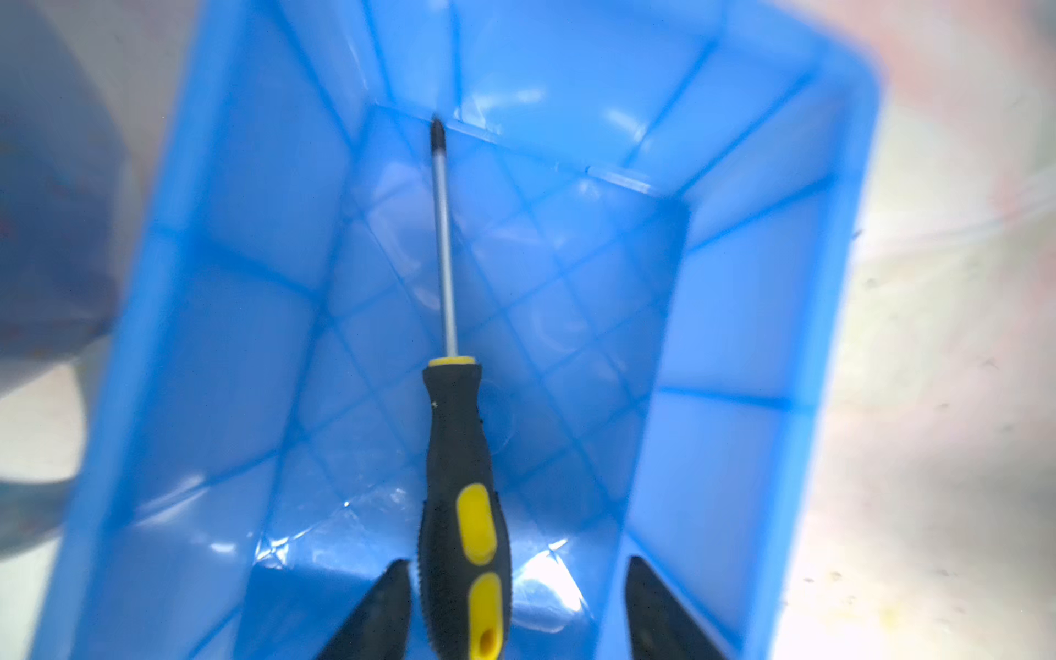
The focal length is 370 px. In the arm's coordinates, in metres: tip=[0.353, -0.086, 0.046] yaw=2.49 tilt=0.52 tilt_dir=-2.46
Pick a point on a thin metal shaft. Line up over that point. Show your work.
Thin metal shaft: at (438, 141)
Spot straight below the gripper: (519, 552)
Gap right in the image ≈ -0.023 m
Gap up in the image ≈ 0.113 m
Image right, in the arm's axes = (cos(yaw), sin(yaw)) = (cos(2.49), sin(2.49)) = (-0.795, 0.606)
Image up, in the arm's axes = (-sin(yaw), cos(yaw)) = (-0.606, -0.795)
Move = gap right · image right + gap up · image up = -0.023 · (-0.795, 0.606) + 0.113 · (-0.606, -0.795) = (-0.050, -0.104) m
Target = tip + move = (0.353, -0.086) + (-0.050, -0.104) = (0.303, -0.190) m
Distance to move = √((-0.050)² + (-0.104)²) = 0.115 m
Already lined up (within 0.02 m)? 0.115 ≥ 0.02, so no
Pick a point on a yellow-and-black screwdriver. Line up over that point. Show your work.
Yellow-and-black screwdriver: at (463, 537)
Spot straight below the gripper: (519, 552)
Gap right in the image ≈ -0.015 m
Gap up in the image ≈ 0.008 m
Image right, in the arm's axes = (cos(yaw), sin(yaw)) = (cos(2.49), sin(2.49)) = (-0.795, 0.606)
Image up, in the arm's axes = (-sin(yaw), cos(yaw)) = (-0.606, -0.795)
Move = gap right · image right + gap up · image up = -0.015 · (-0.795, 0.606) + 0.008 · (-0.606, -0.795) = (0.007, -0.015) m
Target = tip + move = (0.353, -0.086) + (0.007, -0.015) = (0.360, -0.101) m
Distance to move = √(0.007² + (-0.015)²) = 0.017 m
Already lined up (within 0.02 m)? 0.017 < 0.02, so yes
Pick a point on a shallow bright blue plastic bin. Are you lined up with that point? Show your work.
Shallow bright blue plastic bin: at (661, 133)
Spot straight below the gripper: (519, 552)
Gap right in the image ≈ 0.041 m
Gap up in the image ≈ 0.107 m
Image right, in the arm's axes = (cos(yaw), sin(yaw)) = (cos(2.49), sin(2.49)) = (-0.795, 0.606)
Image up, in the arm's axes = (-sin(yaw), cos(yaw)) = (-0.606, -0.795)
Move = gap right · image right + gap up · image up = 0.041 · (-0.795, 0.606) + 0.107 · (-0.606, -0.795) = (-0.097, -0.060) m
Target = tip + move = (0.353, -0.086) + (-0.097, -0.060) = (0.256, -0.146) m
Distance to move = √((-0.097)² + (-0.060)²) = 0.114 m
Lined up (within 0.02 m)? 0.114 ≥ 0.02, so no
